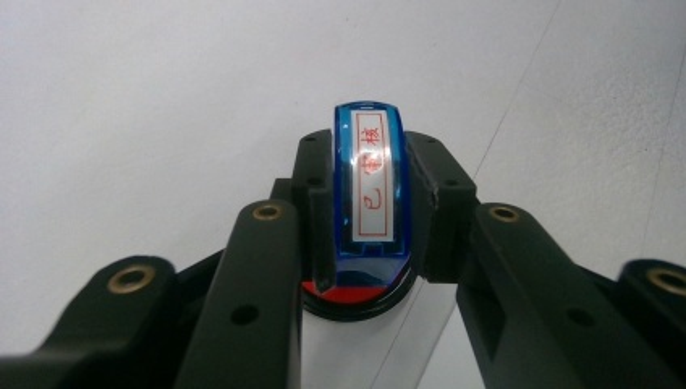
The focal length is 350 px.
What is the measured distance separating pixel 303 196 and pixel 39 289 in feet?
0.461

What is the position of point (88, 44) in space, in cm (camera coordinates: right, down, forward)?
(-15.1, -8.9, 20.6)

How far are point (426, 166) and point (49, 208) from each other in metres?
0.175

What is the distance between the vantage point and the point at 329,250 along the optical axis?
89 mm

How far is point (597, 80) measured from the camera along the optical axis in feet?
0.758

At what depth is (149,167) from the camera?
0.578ft

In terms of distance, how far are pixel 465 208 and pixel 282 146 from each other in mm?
124

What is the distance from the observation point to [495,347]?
0.234 ft

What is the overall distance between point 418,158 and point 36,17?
0.256m

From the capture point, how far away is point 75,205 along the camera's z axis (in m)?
0.165

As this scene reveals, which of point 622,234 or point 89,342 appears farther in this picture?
point 622,234

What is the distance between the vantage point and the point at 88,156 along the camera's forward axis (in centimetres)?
17.6

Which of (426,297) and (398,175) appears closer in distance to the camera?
(398,175)

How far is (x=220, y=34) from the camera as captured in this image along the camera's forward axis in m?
0.219

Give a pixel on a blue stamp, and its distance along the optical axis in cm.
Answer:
(369, 182), 9.5 cm

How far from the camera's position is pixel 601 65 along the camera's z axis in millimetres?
237

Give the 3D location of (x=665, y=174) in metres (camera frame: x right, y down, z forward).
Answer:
(0.188, -0.012, 0.203)
